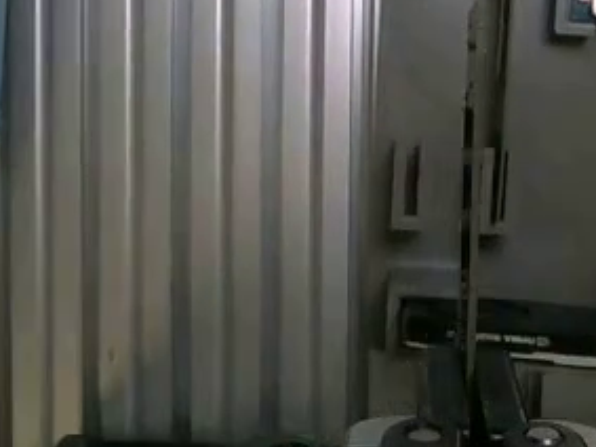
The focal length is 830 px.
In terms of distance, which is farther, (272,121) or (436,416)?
(272,121)

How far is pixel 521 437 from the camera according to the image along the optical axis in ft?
0.371

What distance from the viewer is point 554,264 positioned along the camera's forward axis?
0.356 metres

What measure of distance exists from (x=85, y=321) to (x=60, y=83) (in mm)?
106

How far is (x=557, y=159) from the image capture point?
0.349 metres

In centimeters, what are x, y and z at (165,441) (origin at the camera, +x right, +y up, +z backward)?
(-5.8, -9.6, -39.0)

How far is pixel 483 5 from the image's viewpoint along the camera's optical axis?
0.343 metres

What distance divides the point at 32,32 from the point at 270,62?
106mm

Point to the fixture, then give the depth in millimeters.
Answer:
(561, 154), 349 millimeters

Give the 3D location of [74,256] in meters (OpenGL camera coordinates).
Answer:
(-0.098, -0.014, -0.385)

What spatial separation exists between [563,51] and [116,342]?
0.235 meters

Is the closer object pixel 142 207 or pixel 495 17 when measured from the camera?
pixel 495 17

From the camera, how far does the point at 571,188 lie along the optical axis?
0.351 metres

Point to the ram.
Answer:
(470, 154)

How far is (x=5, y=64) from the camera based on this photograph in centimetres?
37.7

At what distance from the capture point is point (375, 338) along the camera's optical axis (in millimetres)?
376

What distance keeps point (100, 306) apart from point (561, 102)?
0.731 feet

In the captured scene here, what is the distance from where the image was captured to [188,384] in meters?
0.387

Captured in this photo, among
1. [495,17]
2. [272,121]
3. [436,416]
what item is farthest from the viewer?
[272,121]
